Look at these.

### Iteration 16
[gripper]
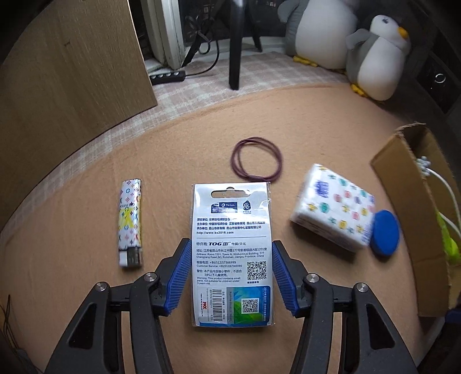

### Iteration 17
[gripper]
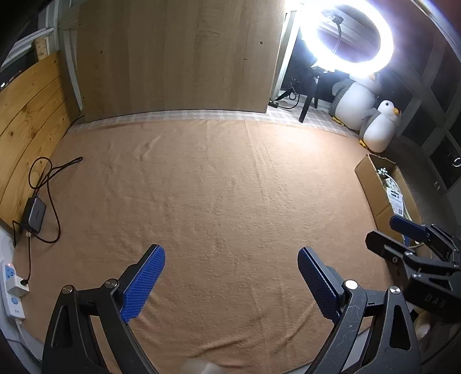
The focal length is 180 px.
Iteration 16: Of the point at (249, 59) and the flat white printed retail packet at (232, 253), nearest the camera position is the flat white printed retail packet at (232, 253).
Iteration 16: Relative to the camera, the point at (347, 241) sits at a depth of 4.7 inches.
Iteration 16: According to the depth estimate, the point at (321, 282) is 2.8 inches from the camera.
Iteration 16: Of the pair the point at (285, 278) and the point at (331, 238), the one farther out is the point at (331, 238).
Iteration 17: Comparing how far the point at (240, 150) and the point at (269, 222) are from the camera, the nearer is the point at (269, 222).
